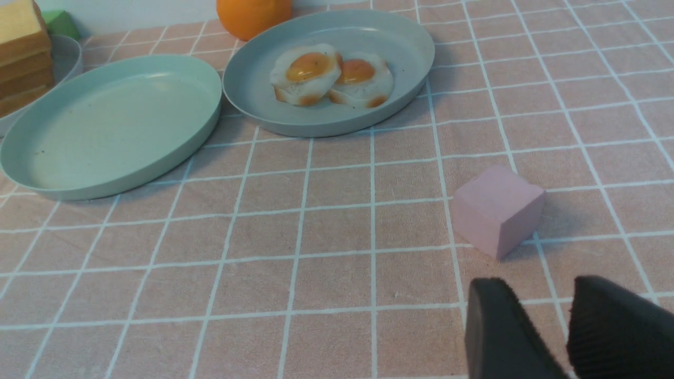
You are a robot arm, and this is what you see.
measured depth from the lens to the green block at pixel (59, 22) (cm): 55.0
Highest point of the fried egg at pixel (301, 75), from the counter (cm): 1.7
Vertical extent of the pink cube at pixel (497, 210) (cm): 3.6
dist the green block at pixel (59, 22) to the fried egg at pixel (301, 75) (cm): 33.3
